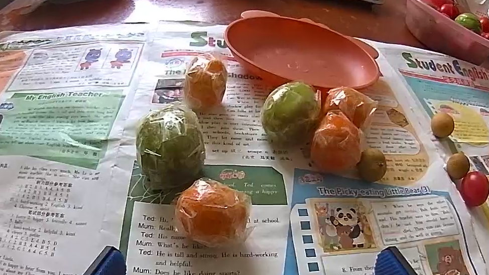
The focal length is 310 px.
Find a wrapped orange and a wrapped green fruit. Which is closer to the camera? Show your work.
Wrapped orange: at (213, 217), depth ≈ 15.1 cm
Wrapped green fruit: at (171, 146), depth ≈ 17.3 cm
Comparison: 15.1 < 17.3
Closer to the camera: wrapped orange
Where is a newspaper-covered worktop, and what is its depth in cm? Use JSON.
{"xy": [13, 198], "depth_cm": 17.0}
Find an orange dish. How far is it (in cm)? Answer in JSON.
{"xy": [299, 58], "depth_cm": 31.3}
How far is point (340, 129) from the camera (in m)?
0.20
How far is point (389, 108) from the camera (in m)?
0.28
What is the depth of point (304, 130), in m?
0.21
